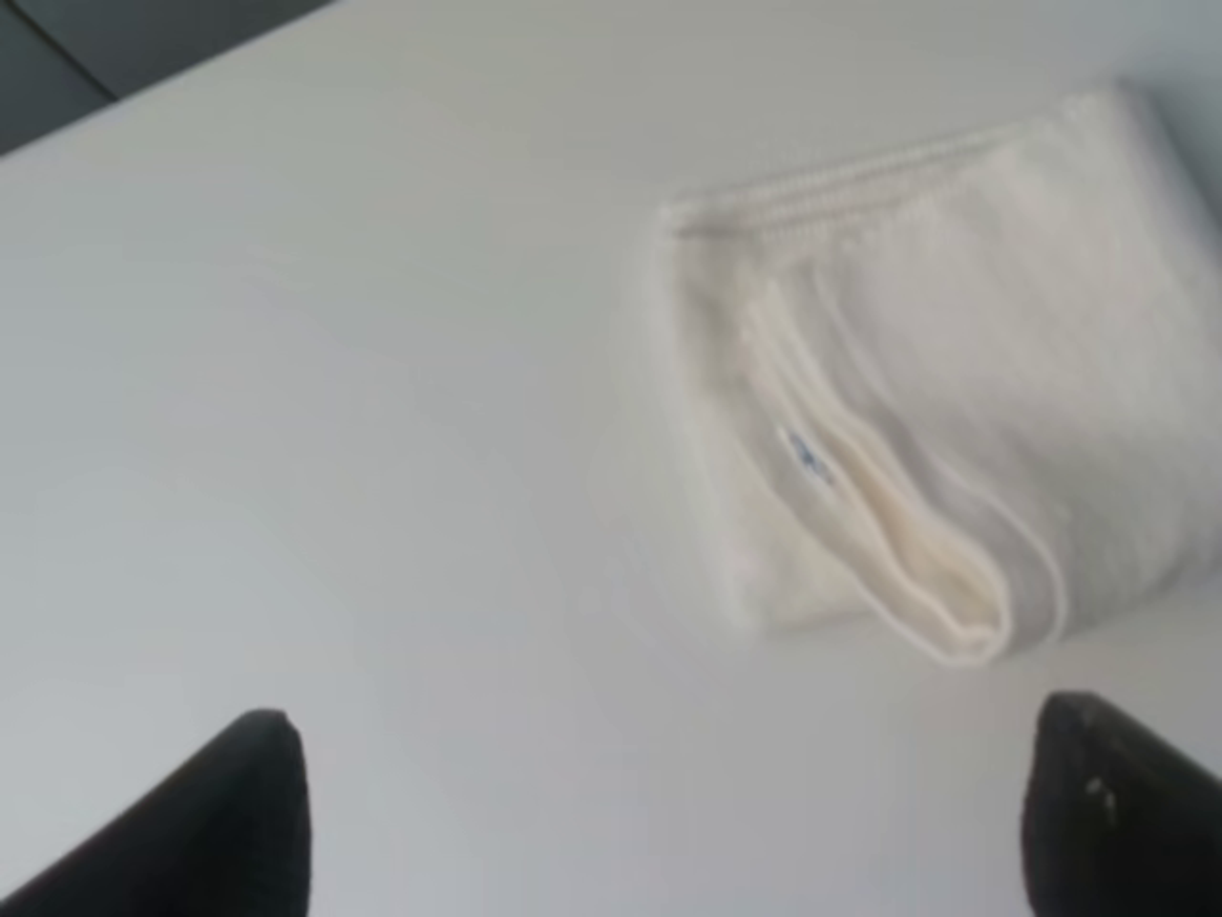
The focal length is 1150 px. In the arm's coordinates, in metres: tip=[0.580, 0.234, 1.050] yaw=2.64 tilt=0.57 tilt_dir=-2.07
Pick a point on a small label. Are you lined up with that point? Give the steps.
Small label: at (802, 449)
Going straight down, the gripper lands at: (630, 684)
Offset right in the picture ≈ 0.063 m
Offset up in the picture ≈ 0.084 m
Picture right, in the arm's axes = (cos(yaw), sin(yaw)) = (cos(2.64), sin(2.64)) = (-0.877, 0.481)
Picture up, in the arm's axes = (-sin(yaw), cos(yaw)) = (-0.481, -0.877)
Move = offset right * picture right + offset up * picture up = 0.063 * (-0.877, 0.481) + 0.084 * (-0.481, -0.877) = (-0.096, -0.043) m
Goal = tip + move = (0.580, 0.234) + (-0.096, -0.043) = (0.484, 0.191) m
Distance to move = sqrt((-0.096)^2 + (-0.043)^2) = 0.105 m
Lined up (within 0.02 m)? 0.105 >= 0.02, so no
